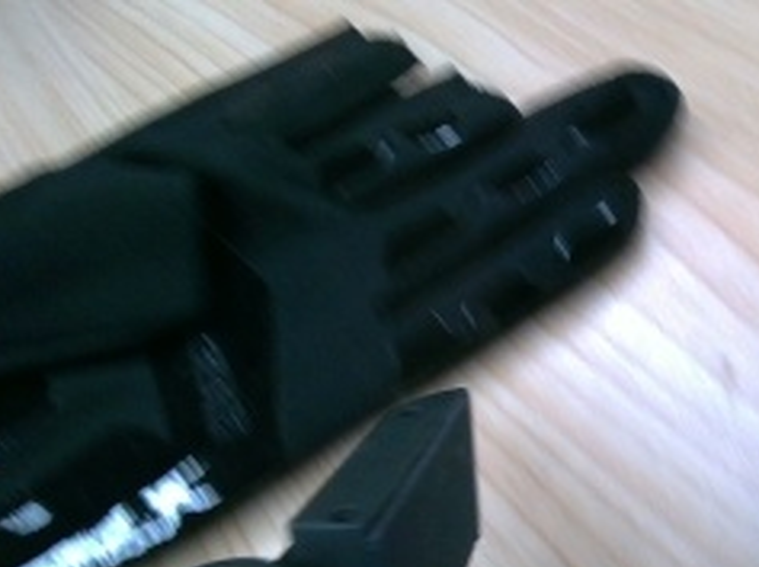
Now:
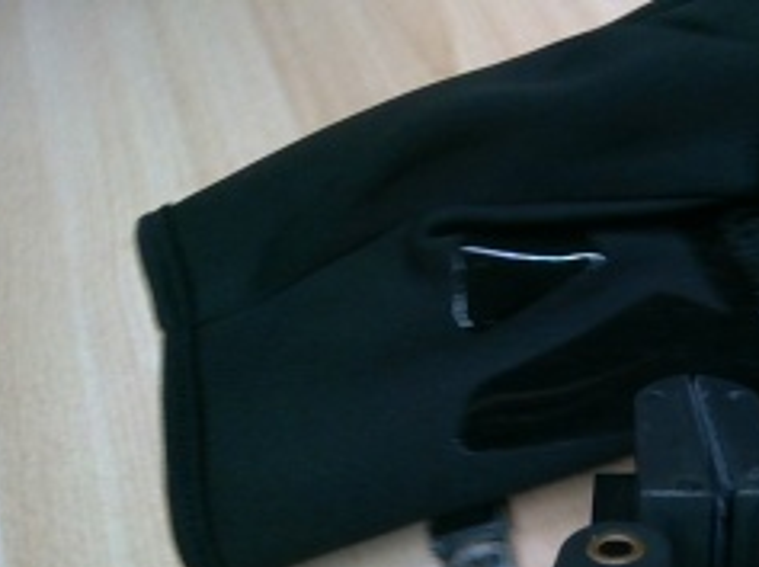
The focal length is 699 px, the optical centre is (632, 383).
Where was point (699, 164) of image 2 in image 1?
[144, 295]
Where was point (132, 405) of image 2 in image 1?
out of view
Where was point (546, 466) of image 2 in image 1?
out of view
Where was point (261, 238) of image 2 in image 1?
out of view
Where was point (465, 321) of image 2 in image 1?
moved
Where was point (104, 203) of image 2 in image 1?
out of view
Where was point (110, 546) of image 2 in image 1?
out of view
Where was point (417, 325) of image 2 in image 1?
out of view
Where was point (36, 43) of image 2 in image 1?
out of view
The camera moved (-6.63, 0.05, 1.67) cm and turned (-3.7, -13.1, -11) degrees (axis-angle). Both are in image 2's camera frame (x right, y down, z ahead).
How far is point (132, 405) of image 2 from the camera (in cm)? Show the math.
Match in image 1: out of view, so can't triangulate
Depth ≈ 13.9 cm
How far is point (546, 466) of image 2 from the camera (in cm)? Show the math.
Match in image 1: out of view, so can't triangulate
Depth ≈ 9.8 cm
